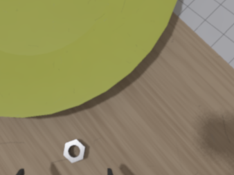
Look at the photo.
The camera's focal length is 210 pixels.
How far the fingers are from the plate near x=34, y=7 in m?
0.150 meters
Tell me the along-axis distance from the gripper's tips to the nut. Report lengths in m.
0.023 meters
